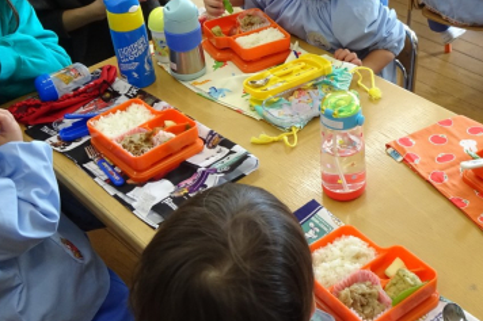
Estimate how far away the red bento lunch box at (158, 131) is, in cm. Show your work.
Opposite edges: (107, 159), (188, 117)
Real size ≈ 19.8 cm
Apparent size = sqrt((188 - 107)^2 + (159 - 117)^2) = 91 px
Focal length ≈ 710 px
Distance = focal length * real size / apparent size = 710 * 19.8 / 91 = 154.5 cm
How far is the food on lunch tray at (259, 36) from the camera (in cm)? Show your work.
Opposite edges: (236, 43), (281, 31)
Real size ≈ 12.2 cm
Apparent size = sqrt((281 - 236)^2 + (43 - 31)^2) = 47 px
Distance = focal length * real size / apparent size = 710 * 12.2 / 47 = 184.3 cm
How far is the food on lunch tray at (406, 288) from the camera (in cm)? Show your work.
Opposite edges: (388, 295), (415, 274)
Real size ≈ 5.7 cm
Apparent size = sqrt((415 - 388)^2 + (295 - 274)^2) = 34 px
Distance = focal length * real size / apparent size = 710 * 5.7 / 34 = 119.0 cm
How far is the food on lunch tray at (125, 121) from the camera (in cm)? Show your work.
Opposite edges: (96, 130), (145, 103)
Real size ≈ 13.0 cm
Apparent size = sqrt((145 - 96)^2 + (130 - 103)^2) = 56 px
Distance = focal length * real size / apparent size = 710 * 13.0 / 56 = 164.8 cm
